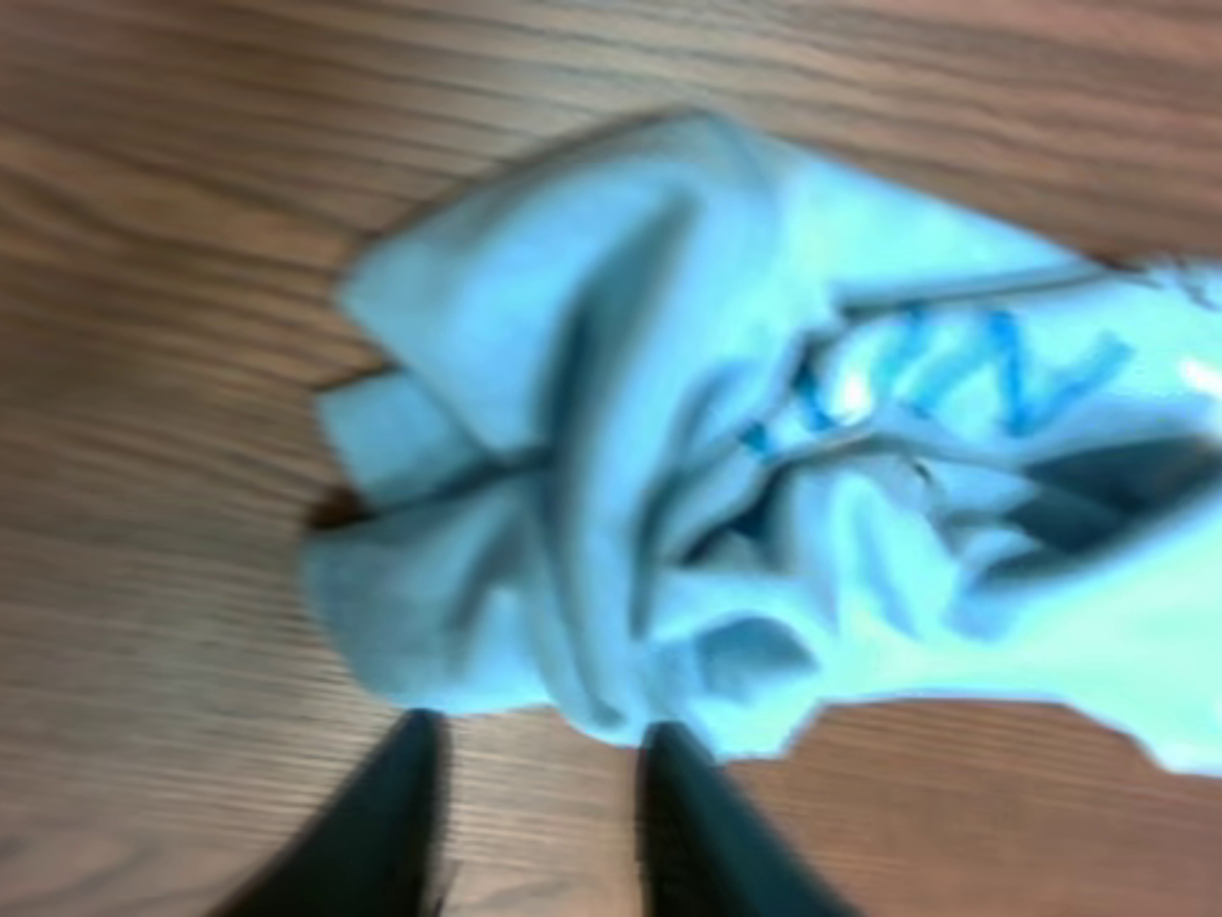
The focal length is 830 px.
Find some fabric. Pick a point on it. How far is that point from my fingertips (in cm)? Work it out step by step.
Where the fingertips would meet: pixel (539, 753), depth ≈ 9.5 cm
Fabric: pixel (795, 449), depth ≈ 16.5 cm
Ahead = object depth - fingertip depth = 16.5 - 9.5 = 7.0 cm
Right of the fingertips ≈ 5.0 cm
Down from the fingertips ≈ -3.6 cm
Straight-line distance = sqrt(ahead^2 + right^2 + down^2) = sqrt(7.0^2 + 5.0^2 + (-3.6)^2) = 9.3 cm
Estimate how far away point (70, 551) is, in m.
0.175
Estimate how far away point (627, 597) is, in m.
0.162
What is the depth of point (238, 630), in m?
0.188
